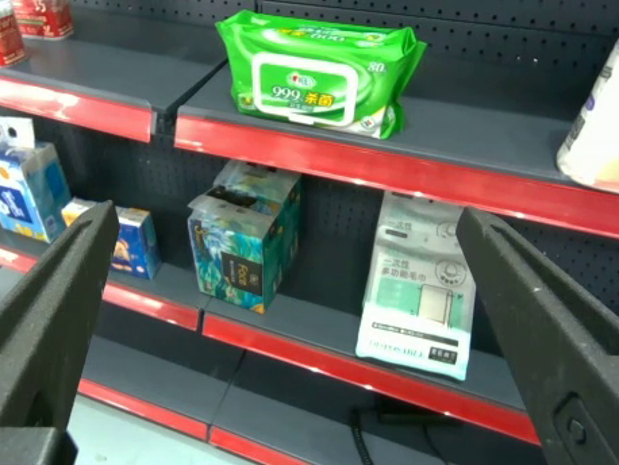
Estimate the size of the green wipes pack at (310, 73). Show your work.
Physical span ≈ 18.7 cm
Edge pixels: (230, 65), (406, 84)
Span in pixels = sqrt((406 - 230)^2 + (84 - 65)^2) = 177 px
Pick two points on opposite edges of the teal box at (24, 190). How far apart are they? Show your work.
Physical span ≈ 18.6 cm
Edge pixels: (8, 144), (41, 239)
Span in pixels = sqrt((41 - 8)^2 + (239 - 144)^2) = 101 px
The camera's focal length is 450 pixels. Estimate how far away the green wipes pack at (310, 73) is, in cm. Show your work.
Distance from the camera = focal length * physical span / span in pixels = 450 * 18.7 / 177 = 47.5 cm
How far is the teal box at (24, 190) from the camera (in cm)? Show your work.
Distance from the camera = focal length * physical span / span in pixels = 450 * 18.6 / 101 = 82.9 cm
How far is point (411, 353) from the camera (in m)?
0.705
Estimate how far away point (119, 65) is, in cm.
61.5
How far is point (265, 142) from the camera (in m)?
0.511
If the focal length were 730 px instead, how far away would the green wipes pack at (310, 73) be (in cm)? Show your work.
Distance from the camera = focal length * physical span / span in pixels = 730 * 18.7 / 177 = 77.1 cm
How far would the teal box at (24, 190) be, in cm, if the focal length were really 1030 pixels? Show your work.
Distance from the camera = focal length * physical span / span in pixels = 1030 * 18.6 / 101 = 189.7 cm
